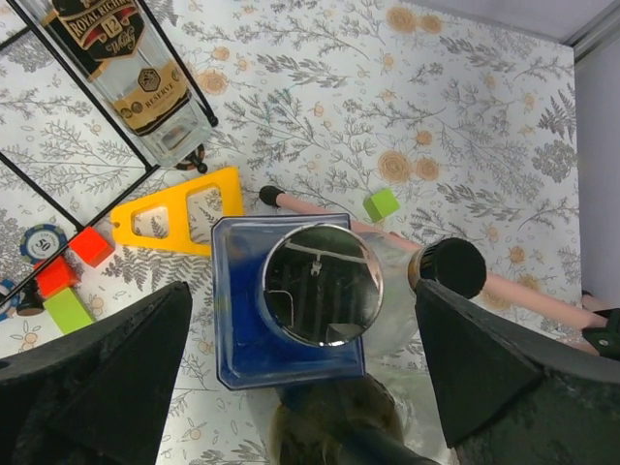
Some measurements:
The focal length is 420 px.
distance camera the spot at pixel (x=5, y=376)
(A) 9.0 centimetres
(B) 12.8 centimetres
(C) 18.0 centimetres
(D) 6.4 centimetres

(D) 6.4 centimetres

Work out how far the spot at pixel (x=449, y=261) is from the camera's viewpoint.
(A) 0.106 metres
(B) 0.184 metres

(B) 0.184 metres

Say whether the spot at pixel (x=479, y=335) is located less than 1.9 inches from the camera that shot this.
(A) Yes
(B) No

(B) No

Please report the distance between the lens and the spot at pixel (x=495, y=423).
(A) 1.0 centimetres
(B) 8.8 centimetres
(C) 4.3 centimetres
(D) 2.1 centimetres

(B) 8.8 centimetres

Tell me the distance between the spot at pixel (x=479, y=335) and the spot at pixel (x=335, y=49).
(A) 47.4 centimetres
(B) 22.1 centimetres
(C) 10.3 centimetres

(A) 47.4 centimetres

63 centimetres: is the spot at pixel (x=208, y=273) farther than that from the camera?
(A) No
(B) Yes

(A) No

